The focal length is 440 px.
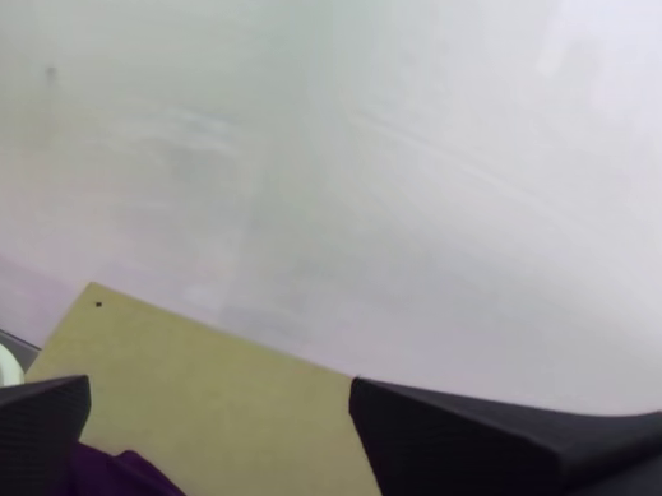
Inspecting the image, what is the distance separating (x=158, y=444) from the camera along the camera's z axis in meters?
0.32

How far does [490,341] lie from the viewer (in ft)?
1.93

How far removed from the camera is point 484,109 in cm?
42.4

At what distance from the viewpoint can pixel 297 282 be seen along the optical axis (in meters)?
0.56

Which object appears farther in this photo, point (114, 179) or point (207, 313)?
point (207, 313)

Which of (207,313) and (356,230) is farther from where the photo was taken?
(207,313)

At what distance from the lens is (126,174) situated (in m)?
0.49

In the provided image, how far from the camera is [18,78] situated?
42.2cm

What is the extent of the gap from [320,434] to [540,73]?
16.61 inches

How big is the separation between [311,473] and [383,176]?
30.9 centimetres

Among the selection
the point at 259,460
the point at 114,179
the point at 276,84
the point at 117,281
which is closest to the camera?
the point at 259,460

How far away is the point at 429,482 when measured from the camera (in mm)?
75

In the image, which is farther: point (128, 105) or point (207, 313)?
point (207, 313)

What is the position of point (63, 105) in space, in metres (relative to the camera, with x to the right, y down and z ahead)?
(-0.314, -0.184, 0.444)

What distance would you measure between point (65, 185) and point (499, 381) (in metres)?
0.69

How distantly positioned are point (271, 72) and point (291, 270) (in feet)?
0.81

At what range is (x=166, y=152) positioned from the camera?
0.48 metres

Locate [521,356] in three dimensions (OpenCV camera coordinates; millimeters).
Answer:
(290, 150, 598)

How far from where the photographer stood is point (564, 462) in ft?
0.16

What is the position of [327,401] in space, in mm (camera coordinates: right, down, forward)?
(1, 154, 429)

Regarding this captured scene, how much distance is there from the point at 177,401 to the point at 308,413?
0.417 ft

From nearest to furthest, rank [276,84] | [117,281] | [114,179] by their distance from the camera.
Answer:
[276,84] < [114,179] < [117,281]

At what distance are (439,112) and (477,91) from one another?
48 millimetres
